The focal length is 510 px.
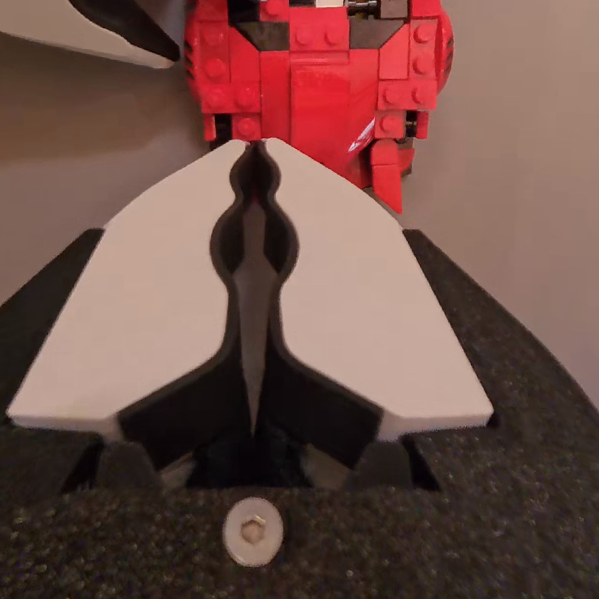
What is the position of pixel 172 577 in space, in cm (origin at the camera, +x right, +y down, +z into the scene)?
(-1.2, 2.4, 5.3)

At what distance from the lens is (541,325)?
0.185 m

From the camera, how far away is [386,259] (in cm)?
9.1

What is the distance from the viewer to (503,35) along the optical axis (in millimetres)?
149

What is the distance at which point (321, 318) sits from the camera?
0.266 feet

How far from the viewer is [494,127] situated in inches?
6.28

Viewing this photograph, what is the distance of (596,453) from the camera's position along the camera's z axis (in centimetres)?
7.0

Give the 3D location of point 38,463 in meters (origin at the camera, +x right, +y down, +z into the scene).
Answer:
(-0.031, 0.018, 0.063)

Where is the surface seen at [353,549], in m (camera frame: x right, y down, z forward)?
(0.005, 0.022, 0.056)

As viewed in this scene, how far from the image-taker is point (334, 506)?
59 millimetres

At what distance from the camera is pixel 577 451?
0.229ft

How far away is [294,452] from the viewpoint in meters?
0.190
